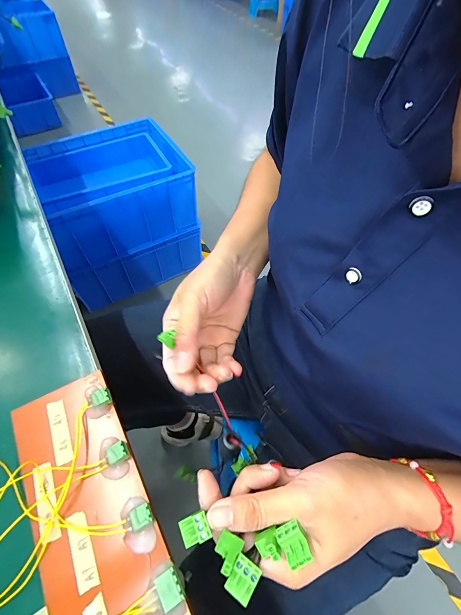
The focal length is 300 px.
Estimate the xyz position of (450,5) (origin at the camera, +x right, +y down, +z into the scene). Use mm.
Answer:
(94, -128, 127)

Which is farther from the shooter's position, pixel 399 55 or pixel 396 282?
pixel 396 282

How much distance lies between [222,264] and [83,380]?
15.8 centimetres

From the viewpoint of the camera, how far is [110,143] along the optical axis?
1.071 m

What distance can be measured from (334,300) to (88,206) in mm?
844

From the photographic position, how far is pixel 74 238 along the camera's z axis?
2.904ft

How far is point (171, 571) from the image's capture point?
0.182 meters

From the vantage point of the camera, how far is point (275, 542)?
0.181 meters

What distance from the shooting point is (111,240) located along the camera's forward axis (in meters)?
0.969

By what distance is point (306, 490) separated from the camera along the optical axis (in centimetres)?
19.5

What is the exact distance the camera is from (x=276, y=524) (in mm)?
190

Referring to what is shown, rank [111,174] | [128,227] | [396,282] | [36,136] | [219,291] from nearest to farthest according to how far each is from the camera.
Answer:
[396,282]
[219,291]
[128,227]
[111,174]
[36,136]

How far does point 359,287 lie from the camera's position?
0.200m

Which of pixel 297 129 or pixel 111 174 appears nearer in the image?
pixel 297 129

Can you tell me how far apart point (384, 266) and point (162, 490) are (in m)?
0.856

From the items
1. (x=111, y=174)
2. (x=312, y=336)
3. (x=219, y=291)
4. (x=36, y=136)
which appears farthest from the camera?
(x=36, y=136)

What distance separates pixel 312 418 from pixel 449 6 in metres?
0.312

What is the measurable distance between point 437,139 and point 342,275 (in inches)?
3.52

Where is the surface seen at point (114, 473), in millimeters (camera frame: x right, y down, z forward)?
(-83, 119, 214)

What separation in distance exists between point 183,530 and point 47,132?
2335mm

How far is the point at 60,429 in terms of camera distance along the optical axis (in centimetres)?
23.2

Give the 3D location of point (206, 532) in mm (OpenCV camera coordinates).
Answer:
(-15, 144, 190)

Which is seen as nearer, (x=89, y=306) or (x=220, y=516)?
(x=220, y=516)
